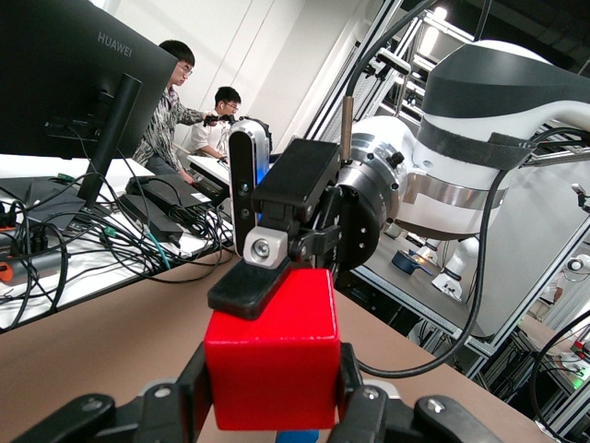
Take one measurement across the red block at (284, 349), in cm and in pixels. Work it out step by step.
Real size ~ 4.8 cm
Edge pixels: (205, 349), (339, 349)
Size in the image = 339 - 205 = 134 px
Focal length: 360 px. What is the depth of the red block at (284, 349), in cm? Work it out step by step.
Distance = focal length * real size / size in the image = 360 * 4.8 / 134 = 12.9 cm
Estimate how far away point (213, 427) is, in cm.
50.1
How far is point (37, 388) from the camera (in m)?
0.421
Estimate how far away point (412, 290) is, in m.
2.012
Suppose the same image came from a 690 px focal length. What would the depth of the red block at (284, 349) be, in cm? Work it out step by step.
Distance = focal length * real size / size in the image = 690 * 4.8 / 134 = 24.7 cm
